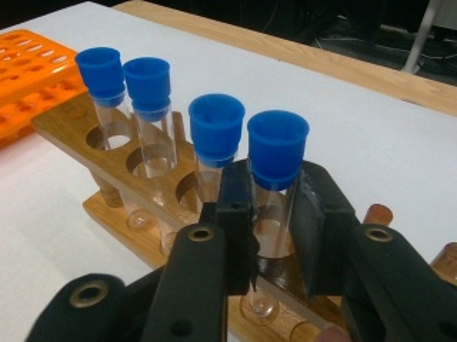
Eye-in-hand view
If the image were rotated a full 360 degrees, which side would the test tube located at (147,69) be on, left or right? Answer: Left.
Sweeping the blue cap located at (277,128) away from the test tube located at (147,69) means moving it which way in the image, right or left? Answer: Right.
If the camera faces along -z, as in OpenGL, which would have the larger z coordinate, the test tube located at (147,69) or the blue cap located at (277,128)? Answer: The blue cap.
